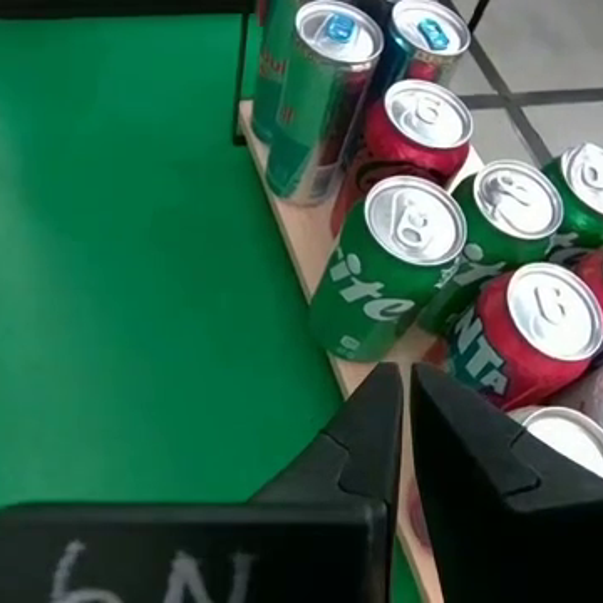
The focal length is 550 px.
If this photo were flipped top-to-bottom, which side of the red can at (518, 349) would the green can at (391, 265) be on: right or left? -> left
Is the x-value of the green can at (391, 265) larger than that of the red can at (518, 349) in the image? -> no
